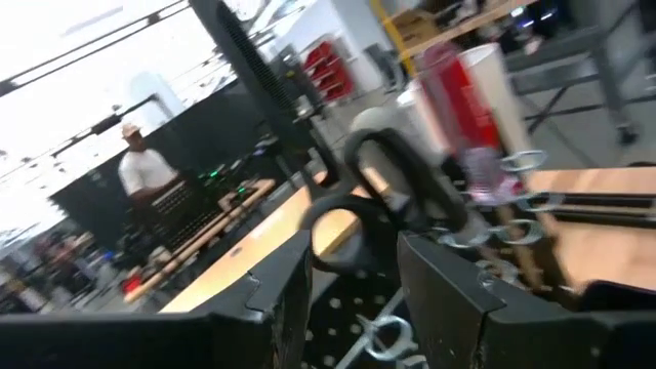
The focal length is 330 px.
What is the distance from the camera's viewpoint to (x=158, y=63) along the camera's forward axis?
3.519 meters

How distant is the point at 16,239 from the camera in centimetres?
339.3

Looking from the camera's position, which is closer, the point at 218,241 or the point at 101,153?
the point at 218,241

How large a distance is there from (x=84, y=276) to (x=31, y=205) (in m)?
0.900

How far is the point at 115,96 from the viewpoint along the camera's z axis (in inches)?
135.04

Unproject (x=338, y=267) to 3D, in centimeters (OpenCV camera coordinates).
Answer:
(0.5, 5.1, 21.7)

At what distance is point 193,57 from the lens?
3.604 metres

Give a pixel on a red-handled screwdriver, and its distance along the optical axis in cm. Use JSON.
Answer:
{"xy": [462, 113], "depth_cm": 20.0}

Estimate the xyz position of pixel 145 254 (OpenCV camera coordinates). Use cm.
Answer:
(-147.6, 52.7, 262.5)

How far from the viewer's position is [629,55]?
2001 mm

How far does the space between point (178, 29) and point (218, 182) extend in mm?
1871

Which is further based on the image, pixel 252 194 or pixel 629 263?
pixel 252 194

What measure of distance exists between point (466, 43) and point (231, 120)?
7.442 ft

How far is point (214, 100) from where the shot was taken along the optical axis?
3.343 m

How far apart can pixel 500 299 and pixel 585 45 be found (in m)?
2.365

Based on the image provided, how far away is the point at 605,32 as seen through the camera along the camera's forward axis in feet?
5.923

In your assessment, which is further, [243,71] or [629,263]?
[243,71]

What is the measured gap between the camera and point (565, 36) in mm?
1885
